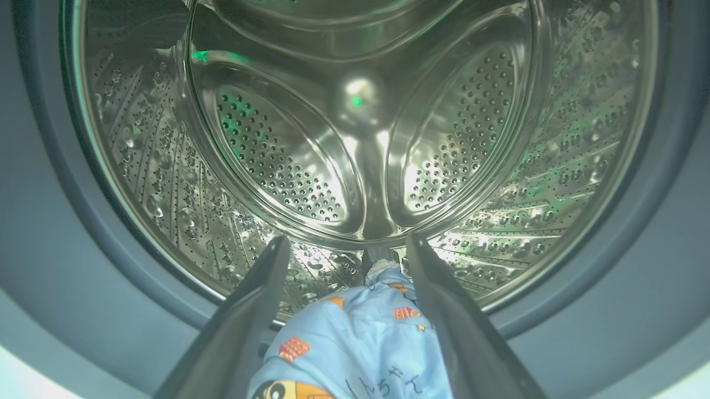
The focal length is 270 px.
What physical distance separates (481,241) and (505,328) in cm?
24.6

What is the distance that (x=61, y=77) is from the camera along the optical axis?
0.119 metres

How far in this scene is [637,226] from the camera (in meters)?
0.148

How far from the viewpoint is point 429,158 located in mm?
468

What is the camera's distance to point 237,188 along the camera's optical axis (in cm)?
46.2

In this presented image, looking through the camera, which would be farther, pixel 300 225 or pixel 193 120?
pixel 300 225

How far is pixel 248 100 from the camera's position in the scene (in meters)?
0.413

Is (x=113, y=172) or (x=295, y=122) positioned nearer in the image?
(x=113, y=172)

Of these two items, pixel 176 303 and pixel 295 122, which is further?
pixel 295 122

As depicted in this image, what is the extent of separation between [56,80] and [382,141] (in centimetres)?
36.9

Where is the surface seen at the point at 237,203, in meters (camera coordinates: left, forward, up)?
(0.187, 0.445, 0.016)

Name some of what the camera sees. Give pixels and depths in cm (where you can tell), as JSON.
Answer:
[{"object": "blue bear-print garment", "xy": [360, 344]}, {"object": "grey-blue gasket", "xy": [84, 250], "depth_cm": 13.5}]

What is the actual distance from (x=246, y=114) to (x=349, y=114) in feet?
0.527

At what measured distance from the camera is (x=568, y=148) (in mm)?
333

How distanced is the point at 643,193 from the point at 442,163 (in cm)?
33.7

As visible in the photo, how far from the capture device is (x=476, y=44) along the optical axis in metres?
0.379

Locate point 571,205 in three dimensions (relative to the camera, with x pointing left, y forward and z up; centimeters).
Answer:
(-25.6, 31.3, 0.9)

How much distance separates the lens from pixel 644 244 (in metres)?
0.140
